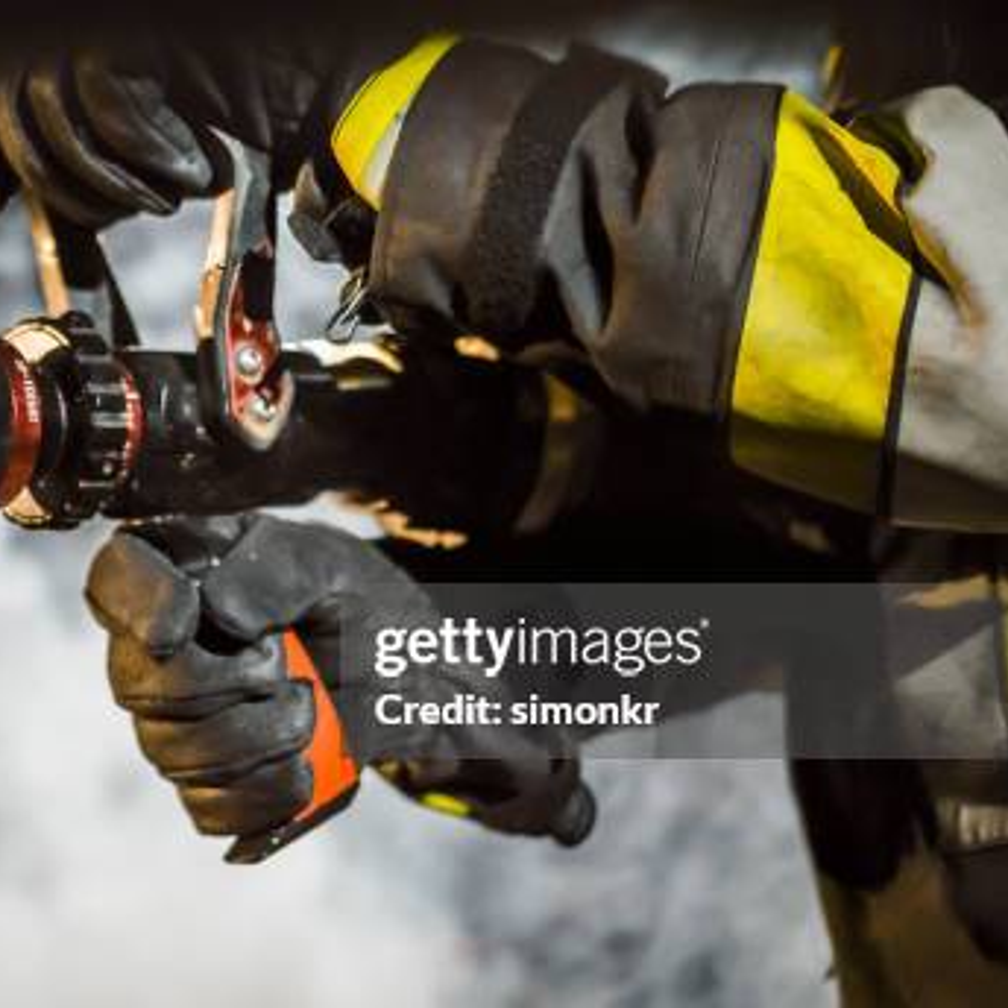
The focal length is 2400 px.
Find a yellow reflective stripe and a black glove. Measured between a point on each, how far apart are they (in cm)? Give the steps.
Yellow reflective stripe: pixel (821, 315), depth ~ 91.4 cm
Black glove: pixel (250, 698), depth ~ 111.9 cm
Offset across the image ~ 26.7 cm
Depth offset = 111.9 - 91.4 = 20.5 cm
Total distance = sqrt(offset across the image**2 + depth offset**2) = sqrt(26.7**2 + 20.5**2) = 33.7 cm
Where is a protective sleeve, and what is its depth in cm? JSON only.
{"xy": [754, 268], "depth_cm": 91.1}
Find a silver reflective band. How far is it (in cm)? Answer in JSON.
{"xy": [980, 329], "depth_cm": 89.8}
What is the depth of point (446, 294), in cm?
96.7
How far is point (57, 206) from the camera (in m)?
1.13
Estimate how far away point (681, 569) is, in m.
1.18
